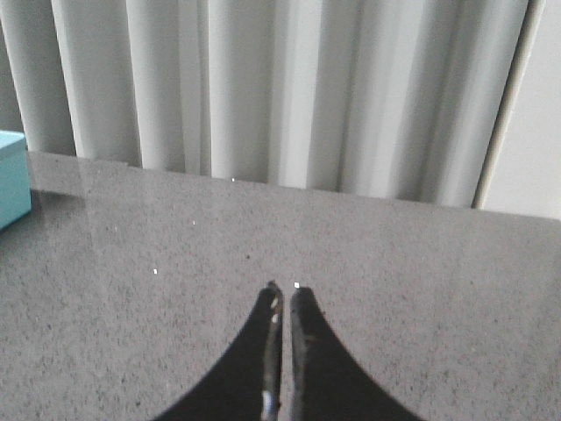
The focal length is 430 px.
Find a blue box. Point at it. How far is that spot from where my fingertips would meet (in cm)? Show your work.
Where the fingertips would meet: at (286, 317), depth ≈ 11.7 cm
Blue box: at (14, 177), depth ≈ 52.3 cm
Ahead = object depth - fingertip depth = 52.3 - 11.7 = 40.6 cm
Right of the fingertips ≈ -32.6 cm
Down from the fingertips ≈ -6.0 cm
Straight-line distance = √(ahead² + right² + down²) = √(40.6² + (-32.6)² + (-6.0)²) = 52.4 cm
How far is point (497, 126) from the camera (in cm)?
60.6
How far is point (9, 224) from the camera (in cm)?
53.6
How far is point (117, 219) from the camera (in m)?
0.562
